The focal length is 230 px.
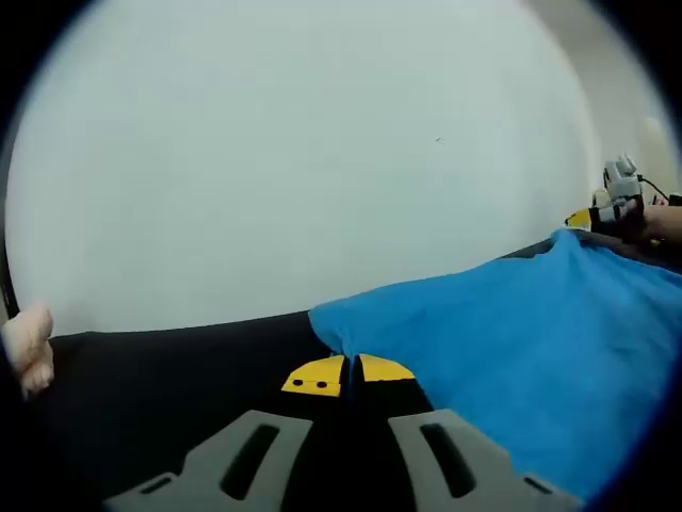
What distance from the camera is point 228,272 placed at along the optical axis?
0.634 ft

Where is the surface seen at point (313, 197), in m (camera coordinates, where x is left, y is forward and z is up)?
(0.030, 0.204, 0.055)

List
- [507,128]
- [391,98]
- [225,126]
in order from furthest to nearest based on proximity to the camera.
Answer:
[507,128] > [391,98] > [225,126]

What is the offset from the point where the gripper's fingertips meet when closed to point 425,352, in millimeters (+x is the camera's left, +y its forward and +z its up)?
(-54, 6, -11)

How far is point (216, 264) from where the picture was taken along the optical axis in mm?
188

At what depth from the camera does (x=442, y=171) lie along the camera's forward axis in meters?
0.24

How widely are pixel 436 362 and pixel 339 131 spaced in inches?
8.33

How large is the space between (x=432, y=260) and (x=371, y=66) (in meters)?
0.24

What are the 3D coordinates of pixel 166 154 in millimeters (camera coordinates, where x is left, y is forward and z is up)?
(170, 147, 97)

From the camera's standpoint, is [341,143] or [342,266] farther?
[342,266]

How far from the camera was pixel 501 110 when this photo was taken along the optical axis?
257 millimetres

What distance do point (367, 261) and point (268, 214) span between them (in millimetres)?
111

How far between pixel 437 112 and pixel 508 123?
189mm

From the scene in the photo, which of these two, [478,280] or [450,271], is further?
[450,271]

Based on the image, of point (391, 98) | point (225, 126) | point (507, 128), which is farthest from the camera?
point (507, 128)

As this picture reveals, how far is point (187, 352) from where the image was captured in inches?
5.85

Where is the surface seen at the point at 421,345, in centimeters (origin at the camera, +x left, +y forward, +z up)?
(-4.9, 13.4, -5.8)

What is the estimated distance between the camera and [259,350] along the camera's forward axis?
16.0 cm

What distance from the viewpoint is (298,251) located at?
0.692 ft

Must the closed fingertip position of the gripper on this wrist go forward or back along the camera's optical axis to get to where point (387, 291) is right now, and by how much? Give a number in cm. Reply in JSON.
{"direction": "forward", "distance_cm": 4.6}

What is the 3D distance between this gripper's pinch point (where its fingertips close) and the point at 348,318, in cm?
2.0

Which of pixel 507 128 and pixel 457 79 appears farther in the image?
pixel 507 128

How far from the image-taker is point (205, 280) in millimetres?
187

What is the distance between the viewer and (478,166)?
0.852 feet

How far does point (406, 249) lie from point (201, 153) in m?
0.23

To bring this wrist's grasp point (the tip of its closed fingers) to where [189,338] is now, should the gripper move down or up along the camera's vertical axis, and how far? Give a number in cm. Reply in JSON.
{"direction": "down", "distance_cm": 2.9}

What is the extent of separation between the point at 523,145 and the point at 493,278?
1.045 feet
